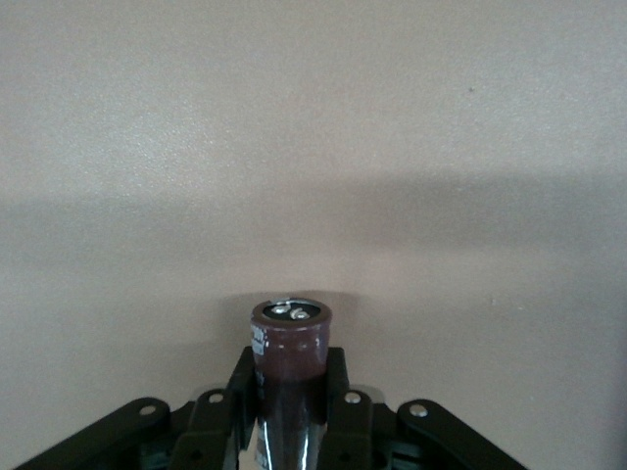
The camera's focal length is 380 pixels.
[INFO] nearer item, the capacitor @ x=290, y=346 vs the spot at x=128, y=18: the capacitor @ x=290, y=346
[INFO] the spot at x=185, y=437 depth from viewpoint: 0.093 metres
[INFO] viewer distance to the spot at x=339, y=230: 0.163 metres
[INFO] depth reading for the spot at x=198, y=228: 0.165 metres
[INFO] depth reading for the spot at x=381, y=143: 0.157 metres
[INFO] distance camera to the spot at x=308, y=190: 0.161 metres
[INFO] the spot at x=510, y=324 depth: 0.168 metres
